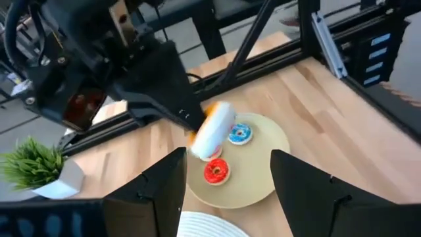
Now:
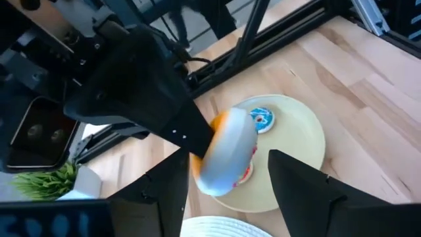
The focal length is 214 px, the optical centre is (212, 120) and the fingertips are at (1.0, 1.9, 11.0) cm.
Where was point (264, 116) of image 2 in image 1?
[243, 130]
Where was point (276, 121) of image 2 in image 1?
[253, 136]
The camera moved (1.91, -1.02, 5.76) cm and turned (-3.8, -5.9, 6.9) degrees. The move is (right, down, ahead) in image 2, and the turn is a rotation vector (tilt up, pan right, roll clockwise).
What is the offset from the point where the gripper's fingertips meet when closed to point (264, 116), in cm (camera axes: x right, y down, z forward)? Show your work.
In image 1: (243, 130)
Lens distortion: small
With the camera's turn undone = (243, 130) rotated by (3.8, 5.9, -6.9) degrees = (266, 111)
Disparity in y = 111 - 116 = -5 px, too small to triangulate
Depth by eye ≈ 36.2 cm
Right of the camera = (x - centre x) × depth / focal length = (264 - 212) × 36.2 / 214 = 8.8 cm
Down from the camera = (y - centre y) × depth / focal length = (116 - 120) × 36.2 / 214 = -0.7 cm
Offset = (right, down, depth) - fingertips = (8.8, -0.7, 36.2) - (1.0, 1.9, 11.0) = (7.8, -2.6, 25.2) cm
Between the fingers? no
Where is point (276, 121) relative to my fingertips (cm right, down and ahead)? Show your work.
In image 1: (253, 136)
Lens distortion: small
With the camera's turn undone = (253, 136) rotated by (3.8, 5.9, -6.9) degrees = (277, 116)
Disparity in y = 116 - 121 = -5 px, too small to triangulate
Depth by eye ≈ 35.7 cm
Right of the camera = (x - centre x) × depth / focal length = (276 - 212) × 35.7 / 214 = 10.7 cm
Down from the camera = (y - centre y) × depth / focal length = (121 - 120) × 35.7 / 214 = 0.2 cm
Offset = (right, down, depth) - fingertips = (10.7, 0.2, 35.7) - (1.0, 1.9, 11.0) = (9.7, -1.7, 24.7) cm
Between the fingers? no
